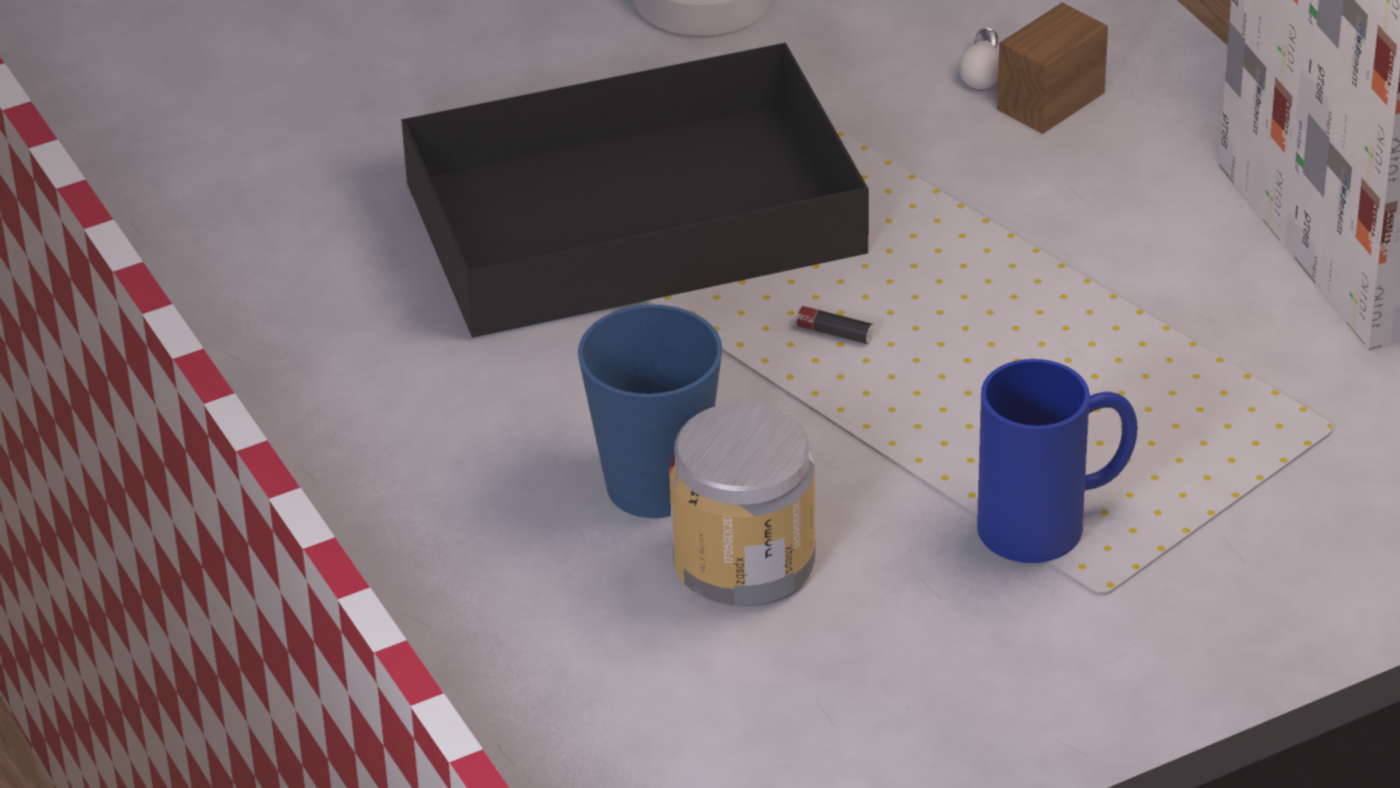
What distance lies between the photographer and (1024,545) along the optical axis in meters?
2.455

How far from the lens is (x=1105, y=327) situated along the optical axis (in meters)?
2.636

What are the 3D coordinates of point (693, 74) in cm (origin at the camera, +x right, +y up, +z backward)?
(-0.5, 22.3, -278.7)

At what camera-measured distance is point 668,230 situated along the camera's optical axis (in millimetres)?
2637

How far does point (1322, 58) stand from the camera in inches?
101.15

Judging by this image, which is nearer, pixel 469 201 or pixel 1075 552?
pixel 1075 552

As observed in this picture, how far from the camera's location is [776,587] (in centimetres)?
243.3

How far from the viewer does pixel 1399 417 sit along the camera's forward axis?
256.5 centimetres

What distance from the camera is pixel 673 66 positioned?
2.778 m

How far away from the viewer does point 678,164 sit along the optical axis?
9.115 ft

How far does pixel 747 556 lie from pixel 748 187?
0.422 meters

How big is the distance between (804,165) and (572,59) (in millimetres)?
217

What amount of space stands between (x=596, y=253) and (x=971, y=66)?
35.5cm

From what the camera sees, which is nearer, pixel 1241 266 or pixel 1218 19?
pixel 1241 266

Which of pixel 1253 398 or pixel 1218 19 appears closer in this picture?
pixel 1253 398

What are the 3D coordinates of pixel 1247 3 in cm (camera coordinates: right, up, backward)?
(36.5, 26.0, -265.7)

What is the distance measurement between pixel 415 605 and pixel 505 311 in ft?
0.872
